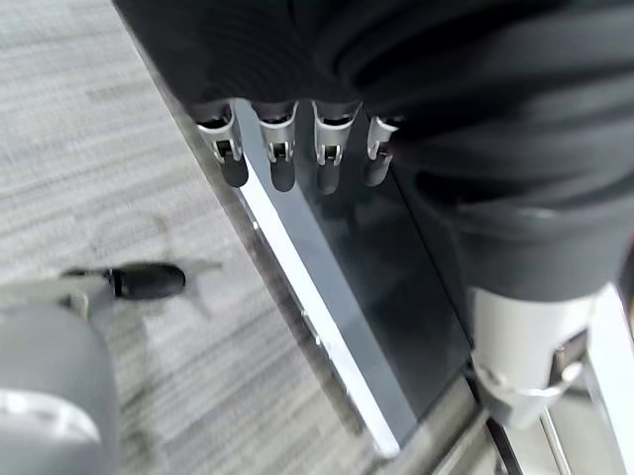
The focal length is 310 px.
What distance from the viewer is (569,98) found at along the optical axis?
4.3 centimetres

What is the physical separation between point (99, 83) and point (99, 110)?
5.0 cm

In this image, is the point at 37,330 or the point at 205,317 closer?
the point at 37,330

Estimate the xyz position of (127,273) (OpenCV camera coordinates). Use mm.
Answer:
(-324, 31, 515)

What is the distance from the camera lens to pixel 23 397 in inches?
5.62

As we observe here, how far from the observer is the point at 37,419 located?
0.147 metres

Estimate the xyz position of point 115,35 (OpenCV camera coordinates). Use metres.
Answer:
(-0.383, -0.404, 0.571)

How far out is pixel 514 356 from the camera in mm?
61

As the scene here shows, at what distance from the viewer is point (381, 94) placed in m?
0.060

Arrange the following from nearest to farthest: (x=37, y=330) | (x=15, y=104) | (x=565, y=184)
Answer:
(x=565, y=184) < (x=37, y=330) < (x=15, y=104)

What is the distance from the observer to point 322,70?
69 millimetres

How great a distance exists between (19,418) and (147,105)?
1.955 ft

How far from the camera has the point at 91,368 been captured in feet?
0.650

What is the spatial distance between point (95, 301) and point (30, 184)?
0.366 meters

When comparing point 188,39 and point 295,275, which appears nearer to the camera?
point 188,39

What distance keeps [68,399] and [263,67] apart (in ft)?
0.600

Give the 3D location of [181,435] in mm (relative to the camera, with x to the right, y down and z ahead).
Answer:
(-253, 324, 557)

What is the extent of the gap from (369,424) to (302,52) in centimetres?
62.1

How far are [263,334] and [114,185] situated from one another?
387 mm

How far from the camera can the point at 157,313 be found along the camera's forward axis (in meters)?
0.558

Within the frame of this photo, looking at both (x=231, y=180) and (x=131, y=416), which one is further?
(x=131, y=416)

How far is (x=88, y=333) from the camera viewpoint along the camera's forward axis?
22.4cm

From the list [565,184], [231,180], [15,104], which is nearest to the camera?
[565,184]
